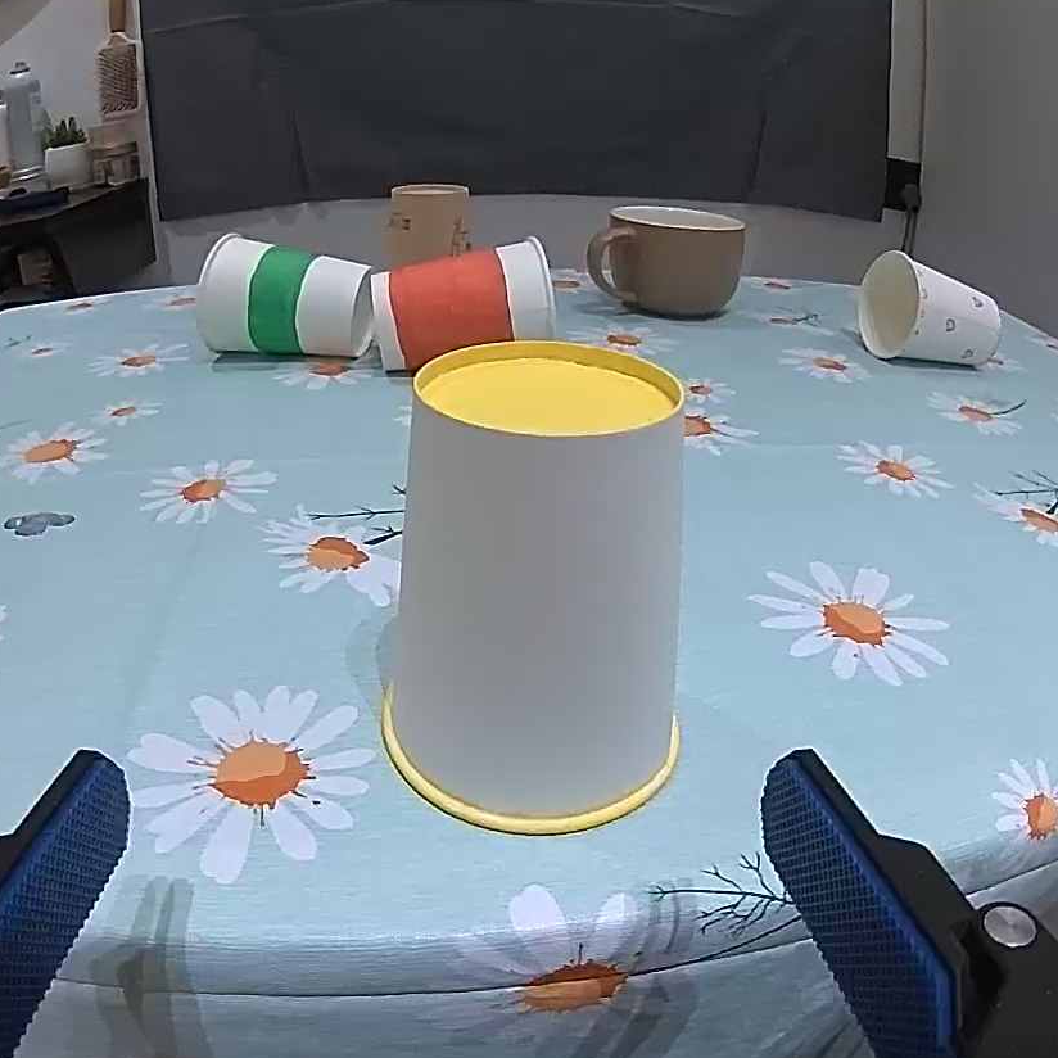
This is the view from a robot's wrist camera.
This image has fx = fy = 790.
Sorting the toppled cups and the inverted cup by pixel row counted from the top, smallest first, which ends up first in the list: the inverted cup or the toppled cups?
the toppled cups
To bring the camera into contact with one of the inverted cup or the toppled cups, which needs less travel?
the inverted cup
Does a band rising from the image's bottom edge touch the inverted cup before it touches the toppled cups?
yes
